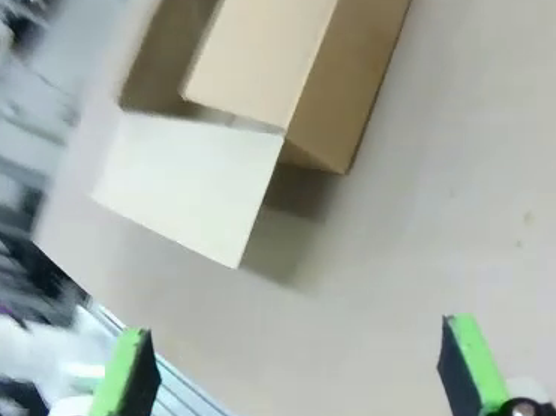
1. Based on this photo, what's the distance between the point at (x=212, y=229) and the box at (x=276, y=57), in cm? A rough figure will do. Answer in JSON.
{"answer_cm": 19}
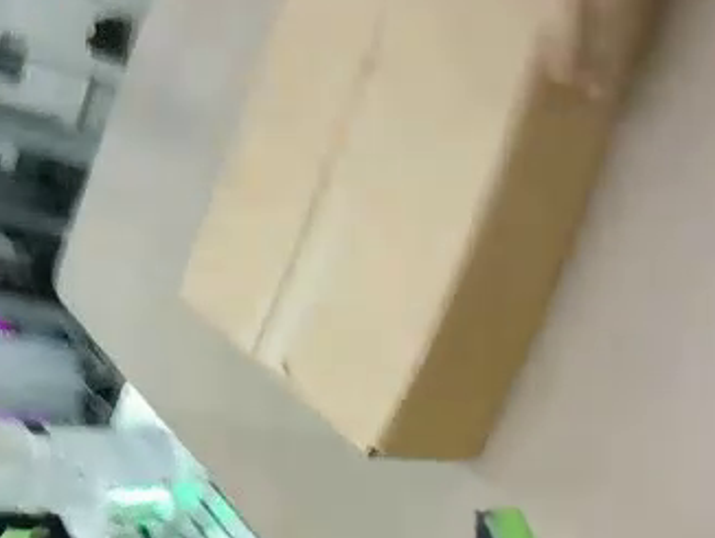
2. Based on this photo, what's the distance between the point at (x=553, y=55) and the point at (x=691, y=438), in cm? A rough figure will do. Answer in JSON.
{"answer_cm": 22}
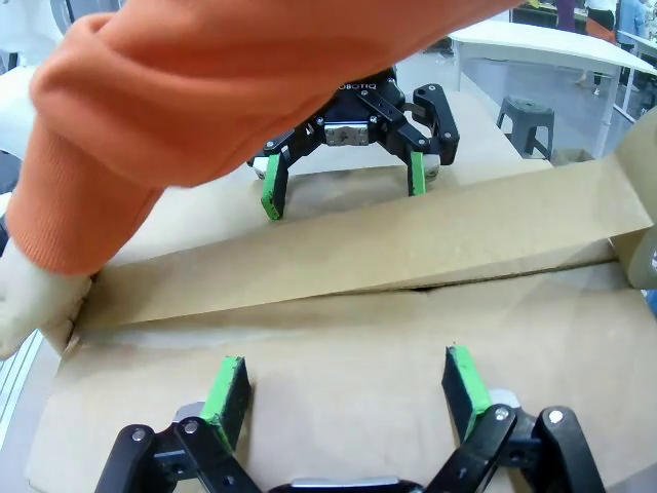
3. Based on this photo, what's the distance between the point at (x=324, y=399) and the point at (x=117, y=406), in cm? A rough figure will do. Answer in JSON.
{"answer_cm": 10}
